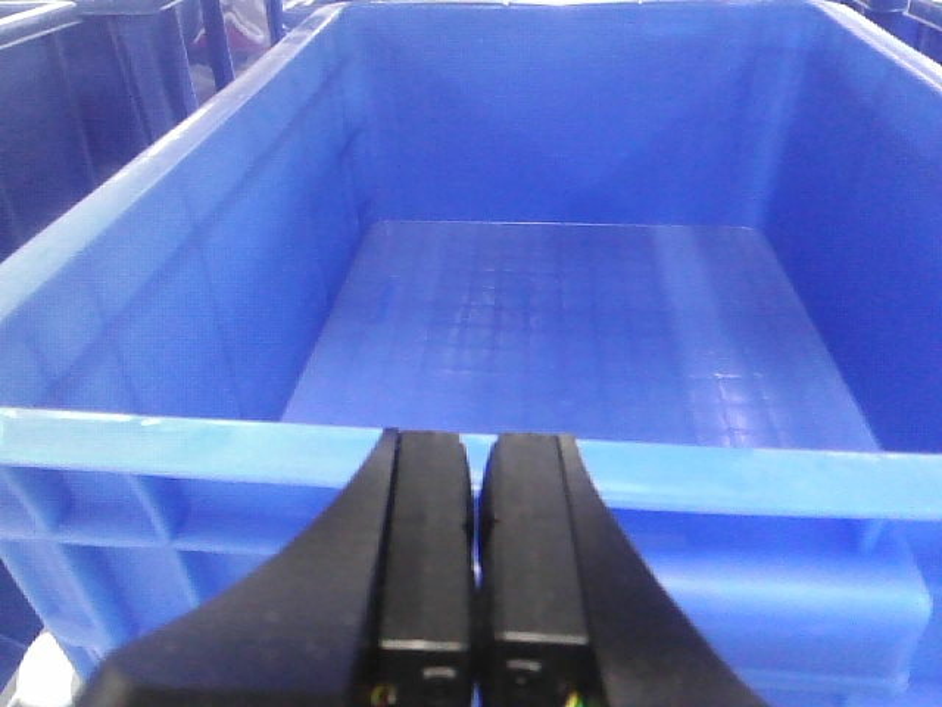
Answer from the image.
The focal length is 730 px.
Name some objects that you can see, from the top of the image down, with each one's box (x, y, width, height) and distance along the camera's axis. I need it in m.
blue plastic bin: [0, 0, 942, 707], 0.517 m
blue plastic bin: [63, 0, 134, 181], 0.597 m
blue plastic bin: [0, 1, 94, 258], 0.540 m

